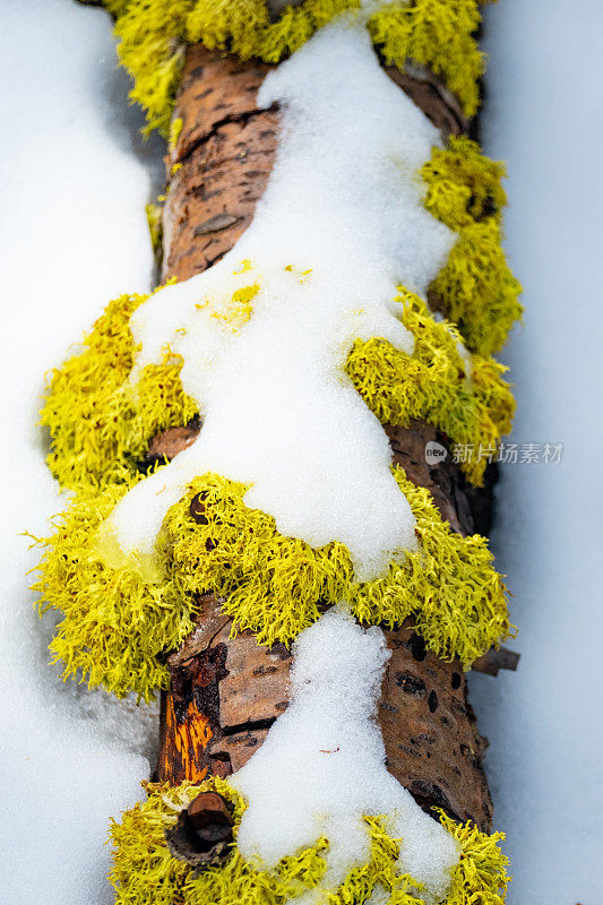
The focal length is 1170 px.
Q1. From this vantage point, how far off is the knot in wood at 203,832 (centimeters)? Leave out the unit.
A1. 48.9

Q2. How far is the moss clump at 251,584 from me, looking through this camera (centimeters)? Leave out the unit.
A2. 56.7

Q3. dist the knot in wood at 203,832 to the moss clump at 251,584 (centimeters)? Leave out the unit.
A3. 12.4

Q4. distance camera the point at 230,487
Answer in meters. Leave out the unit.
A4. 0.580

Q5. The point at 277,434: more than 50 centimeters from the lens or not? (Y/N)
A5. Y.

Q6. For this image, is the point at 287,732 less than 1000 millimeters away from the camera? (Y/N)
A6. Y.

